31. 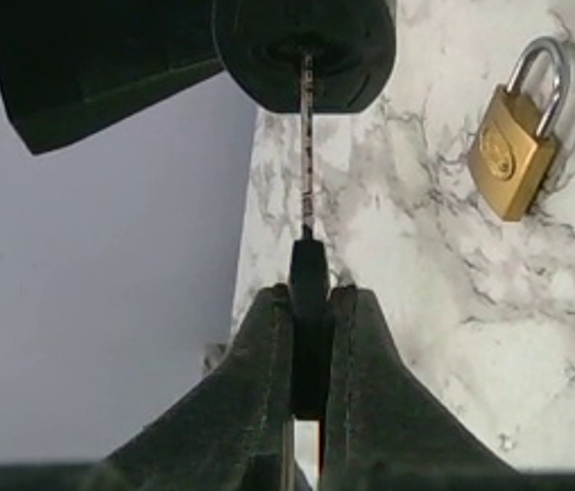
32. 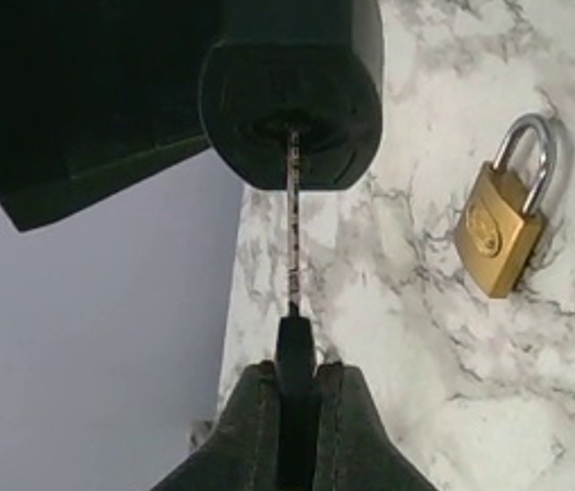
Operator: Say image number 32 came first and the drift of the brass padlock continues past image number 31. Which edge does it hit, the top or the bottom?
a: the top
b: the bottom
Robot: a
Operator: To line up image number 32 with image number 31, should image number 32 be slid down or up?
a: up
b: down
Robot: a
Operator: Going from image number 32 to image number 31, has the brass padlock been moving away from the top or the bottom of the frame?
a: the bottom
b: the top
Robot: a
